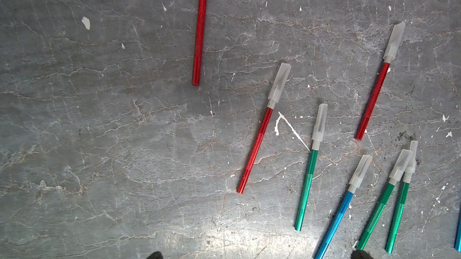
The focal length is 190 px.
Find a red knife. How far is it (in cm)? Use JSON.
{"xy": [279, 82], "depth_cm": 20.7}
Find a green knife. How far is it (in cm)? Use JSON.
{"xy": [319, 122], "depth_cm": 21.9}
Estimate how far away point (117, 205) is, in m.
0.193
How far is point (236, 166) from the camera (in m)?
0.214
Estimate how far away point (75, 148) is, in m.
0.182
